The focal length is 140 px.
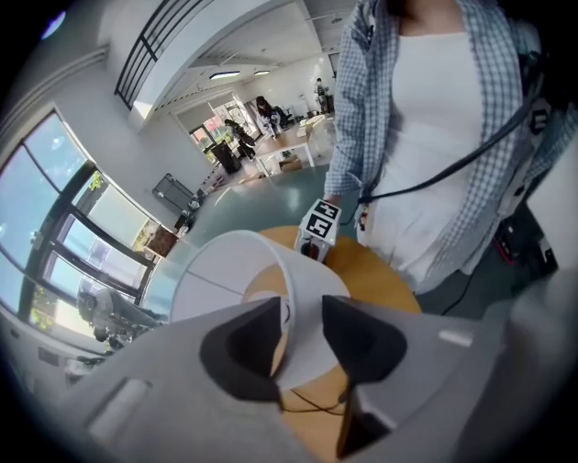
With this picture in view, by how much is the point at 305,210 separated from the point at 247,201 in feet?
3.54

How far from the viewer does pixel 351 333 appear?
7.6 cm

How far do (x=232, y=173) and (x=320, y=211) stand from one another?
3903 millimetres

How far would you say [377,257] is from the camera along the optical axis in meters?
0.37

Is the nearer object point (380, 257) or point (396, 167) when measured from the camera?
point (396, 167)

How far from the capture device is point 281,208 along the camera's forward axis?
70.09 inches

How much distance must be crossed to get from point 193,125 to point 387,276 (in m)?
4.82

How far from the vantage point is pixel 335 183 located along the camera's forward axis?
1.137 ft

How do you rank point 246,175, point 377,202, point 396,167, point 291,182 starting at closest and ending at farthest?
point 396,167 → point 377,202 → point 291,182 → point 246,175

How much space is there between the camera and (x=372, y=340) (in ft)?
0.19

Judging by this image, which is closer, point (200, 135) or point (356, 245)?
point (356, 245)

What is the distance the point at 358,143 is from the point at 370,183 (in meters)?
0.11

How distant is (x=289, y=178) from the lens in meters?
2.13

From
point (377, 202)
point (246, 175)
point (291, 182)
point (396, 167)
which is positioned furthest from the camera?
point (246, 175)

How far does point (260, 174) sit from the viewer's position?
2.70 m

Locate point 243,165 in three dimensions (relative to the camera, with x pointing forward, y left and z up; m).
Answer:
(3.534, 1.270, 1.814)

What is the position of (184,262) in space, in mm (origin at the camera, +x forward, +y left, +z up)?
(1958, 1708, -505)

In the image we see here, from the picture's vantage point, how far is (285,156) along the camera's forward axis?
2.72m

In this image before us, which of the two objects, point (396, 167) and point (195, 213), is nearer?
point (396, 167)

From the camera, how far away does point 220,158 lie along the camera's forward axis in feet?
11.39

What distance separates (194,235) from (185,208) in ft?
3.57

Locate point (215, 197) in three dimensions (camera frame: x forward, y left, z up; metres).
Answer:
(2.863, 1.660, 0.766)

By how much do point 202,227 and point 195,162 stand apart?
2.00 m
